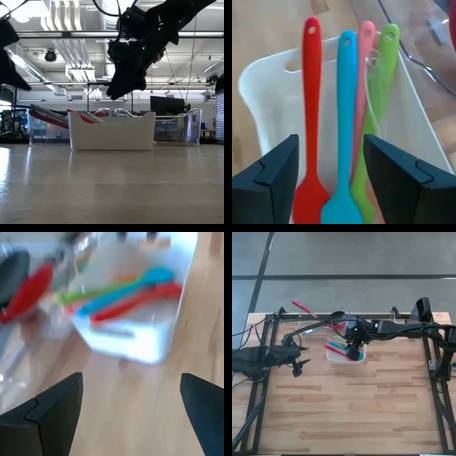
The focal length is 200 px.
**Say whether the arm needs to shift left or right to align with the red spatula at 311,93.**
left

**Is the white rectangular plastic bin at 252,93 within a radius of 30 centimeters around the gripper fingertips?**
yes

**Quick check: fingertips to the blue spatula at 345,112, along the approach axis, how far? In centimeters, please.**
6.3

